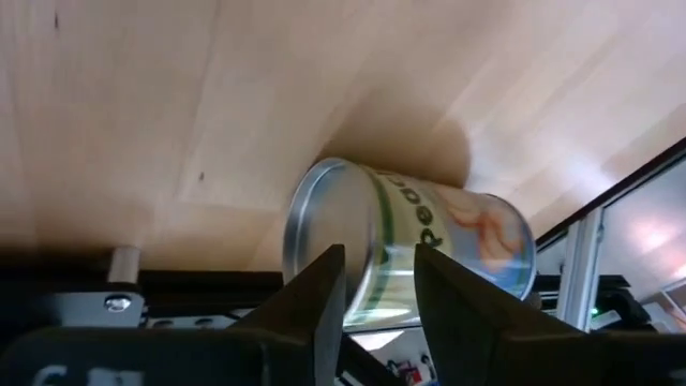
For my depth test, please say which of the point at (639, 150) and the point at (134, 310) is the farther object.
the point at (639, 150)

Tell me which of the point at (32, 295) and the point at (547, 224) is more distant from the lens.
the point at (547, 224)

Quick one: depth of the point at (66, 300) in metres?
0.140 m

distance from the point at (134, 310) to the point at (32, 295) in metres?
0.036 m

How long would a straight line from the point at (547, 224) to the point at (639, 150) be in metres?
0.079 m

Tell me the distance between the point at (638, 251) and the point at (66, 300). Give it in metres.
0.523 m

the depth at the point at (356, 371) in metres?
0.200 m

i need the depth for the point at (638, 251)
Give it in metres.
0.399 m

